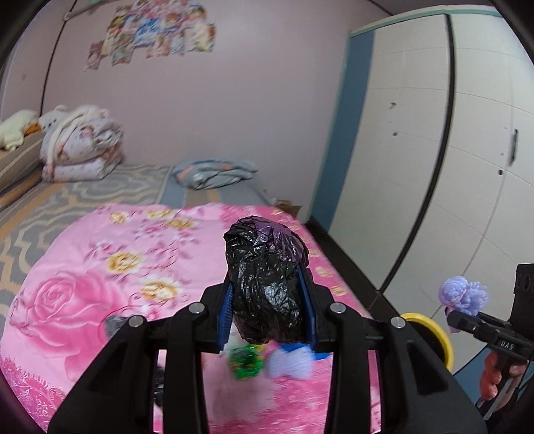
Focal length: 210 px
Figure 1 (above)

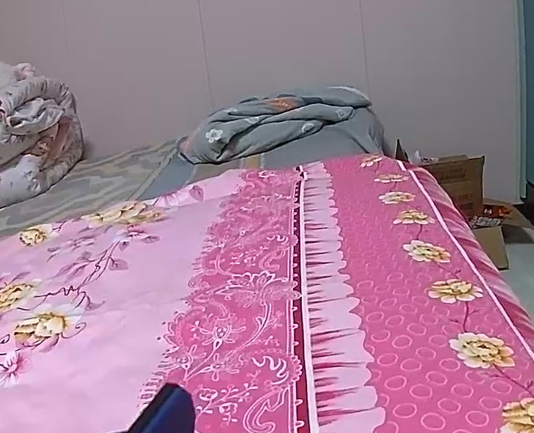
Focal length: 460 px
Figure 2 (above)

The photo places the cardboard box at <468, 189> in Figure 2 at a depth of 1.469m.
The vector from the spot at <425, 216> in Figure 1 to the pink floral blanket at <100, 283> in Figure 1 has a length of 1.319m.
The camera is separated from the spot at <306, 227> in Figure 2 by 0.587m.
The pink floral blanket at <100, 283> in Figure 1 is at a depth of 0.331m.
